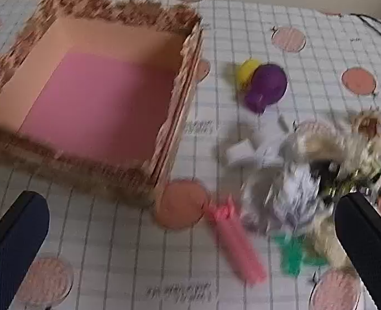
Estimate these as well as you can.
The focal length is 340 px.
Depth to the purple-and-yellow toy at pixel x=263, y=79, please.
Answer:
The scene depth at the purple-and-yellow toy at pixel x=263, y=79 is 0.437m.
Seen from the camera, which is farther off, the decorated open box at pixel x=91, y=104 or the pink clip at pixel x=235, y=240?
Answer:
Between the decorated open box at pixel x=91, y=104 and the pink clip at pixel x=235, y=240, the one lying at greater depth is the decorated open box.
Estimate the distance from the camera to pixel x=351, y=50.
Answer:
Relative to the camera, pixel x=351, y=50 sits at a depth of 0.546m.
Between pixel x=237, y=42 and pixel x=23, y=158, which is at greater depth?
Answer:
Between pixel x=237, y=42 and pixel x=23, y=158, the one lying at greater depth is pixel x=237, y=42.
